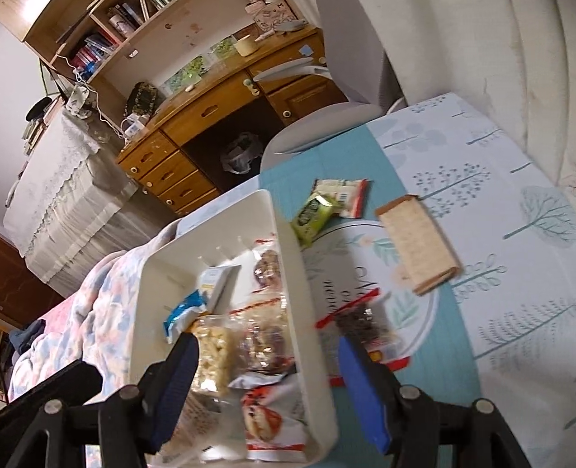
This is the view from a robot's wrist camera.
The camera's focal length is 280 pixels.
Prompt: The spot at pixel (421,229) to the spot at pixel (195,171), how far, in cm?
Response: 130 centimetres

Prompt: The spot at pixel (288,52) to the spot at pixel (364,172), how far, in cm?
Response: 87 centimetres

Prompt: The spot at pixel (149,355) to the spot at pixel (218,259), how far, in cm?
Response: 19 centimetres

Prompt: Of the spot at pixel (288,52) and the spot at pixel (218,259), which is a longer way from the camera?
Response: the spot at pixel (288,52)

